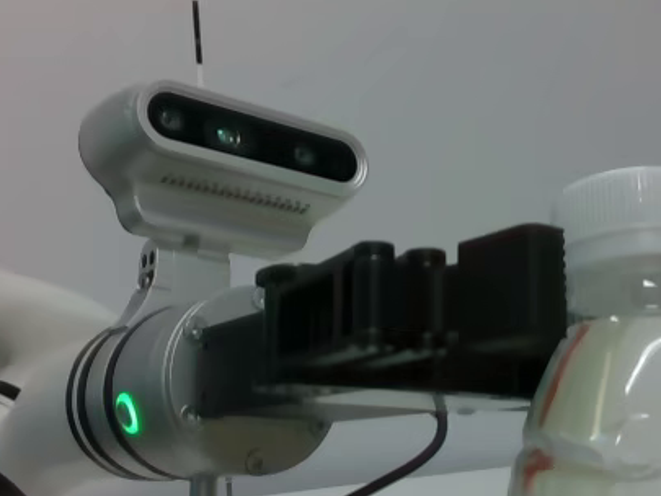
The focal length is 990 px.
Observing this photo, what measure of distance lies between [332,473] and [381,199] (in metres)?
0.227

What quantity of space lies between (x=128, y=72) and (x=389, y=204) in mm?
218

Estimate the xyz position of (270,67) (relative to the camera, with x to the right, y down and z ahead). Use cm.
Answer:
(-4.5, -13.7, 76.9)

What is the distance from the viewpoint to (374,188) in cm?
78.4

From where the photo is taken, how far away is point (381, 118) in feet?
2.562

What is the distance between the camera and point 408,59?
0.780 metres

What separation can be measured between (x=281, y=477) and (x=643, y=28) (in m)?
0.469

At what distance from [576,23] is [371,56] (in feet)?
0.556

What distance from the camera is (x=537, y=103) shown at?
79.4 centimetres

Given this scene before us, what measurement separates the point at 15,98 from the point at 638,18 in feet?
1.589

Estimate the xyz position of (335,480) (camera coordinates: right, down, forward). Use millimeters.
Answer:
(4, 191, 804)

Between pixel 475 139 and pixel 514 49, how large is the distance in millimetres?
77

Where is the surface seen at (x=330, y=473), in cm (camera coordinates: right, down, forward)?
(0.0, 18.5, 80.3)

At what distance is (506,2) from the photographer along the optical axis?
0.785m

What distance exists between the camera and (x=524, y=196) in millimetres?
799

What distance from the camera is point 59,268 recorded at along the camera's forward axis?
0.762m

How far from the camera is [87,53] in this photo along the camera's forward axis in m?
0.752

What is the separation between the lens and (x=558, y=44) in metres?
0.792
